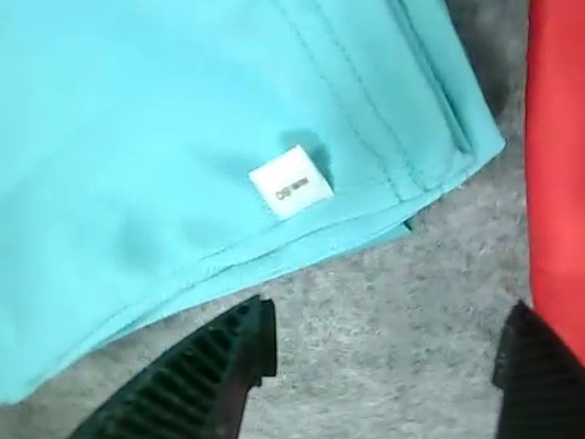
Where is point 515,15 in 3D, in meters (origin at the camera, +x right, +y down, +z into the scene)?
(0.053, -0.049, 0.138)

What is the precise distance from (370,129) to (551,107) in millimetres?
44

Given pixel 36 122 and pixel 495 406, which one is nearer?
pixel 36 122

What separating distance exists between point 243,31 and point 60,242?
8.8cm

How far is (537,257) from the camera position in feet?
0.49

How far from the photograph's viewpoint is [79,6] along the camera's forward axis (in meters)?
0.14

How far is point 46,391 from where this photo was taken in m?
0.22

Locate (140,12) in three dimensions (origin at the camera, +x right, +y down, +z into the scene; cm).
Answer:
(-3.7, -5.1, 14.4)

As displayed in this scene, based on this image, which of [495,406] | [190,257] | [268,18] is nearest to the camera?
[268,18]

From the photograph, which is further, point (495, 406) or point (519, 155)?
point (495, 406)

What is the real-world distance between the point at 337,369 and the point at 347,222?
0.207ft

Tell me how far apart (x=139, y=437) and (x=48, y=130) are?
102mm

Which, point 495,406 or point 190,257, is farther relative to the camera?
point 495,406

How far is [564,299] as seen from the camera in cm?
14.9

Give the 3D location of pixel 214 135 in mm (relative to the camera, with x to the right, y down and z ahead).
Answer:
(-21, -23, 158)

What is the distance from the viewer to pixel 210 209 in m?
0.17

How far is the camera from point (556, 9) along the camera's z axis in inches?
4.72

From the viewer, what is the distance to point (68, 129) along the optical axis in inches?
6.36

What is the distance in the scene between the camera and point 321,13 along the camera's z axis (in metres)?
0.14

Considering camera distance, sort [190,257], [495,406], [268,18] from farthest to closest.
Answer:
[495,406] > [190,257] > [268,18]

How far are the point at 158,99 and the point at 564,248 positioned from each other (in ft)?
0.36

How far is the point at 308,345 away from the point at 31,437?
12.4 cm

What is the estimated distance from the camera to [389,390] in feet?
0.67
